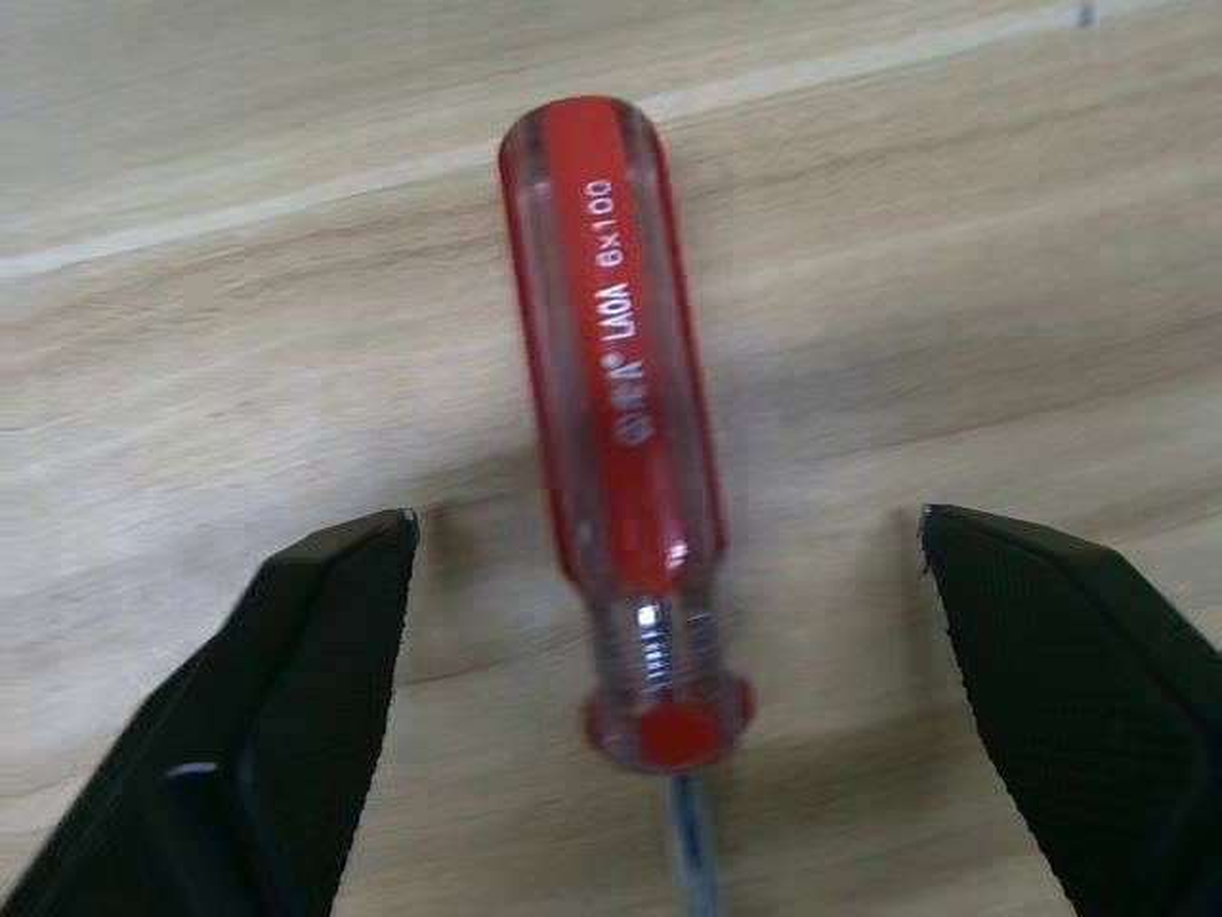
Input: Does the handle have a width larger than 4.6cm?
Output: no
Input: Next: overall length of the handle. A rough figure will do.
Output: about 9cm
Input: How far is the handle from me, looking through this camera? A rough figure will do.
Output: about 10cm
